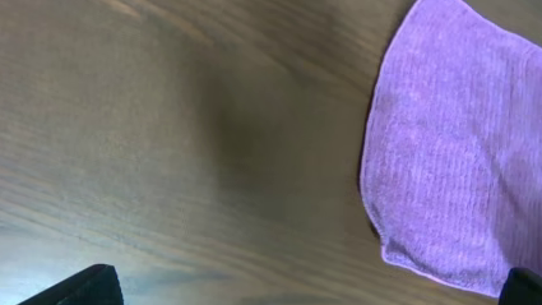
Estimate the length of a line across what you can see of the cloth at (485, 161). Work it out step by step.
Actual size ~ 29.2 cm
Edge pixels: (477, 291), (494, 24)
Size in the image = sqrt((494 - 477)**2 + (291 - 24)**2) = 268 px
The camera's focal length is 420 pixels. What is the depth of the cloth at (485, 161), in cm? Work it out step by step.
Depth = focal length * actual size / size in the image = 420 * 29.2 / 268 = 45.8 cm
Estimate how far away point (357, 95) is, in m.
0.399
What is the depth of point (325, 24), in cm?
40.0
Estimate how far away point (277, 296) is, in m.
0.341
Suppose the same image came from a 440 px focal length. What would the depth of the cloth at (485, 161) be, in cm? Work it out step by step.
Depth = focal length * actual size / size in the image = 440 * 29.2 / 268 = 47.9 cm
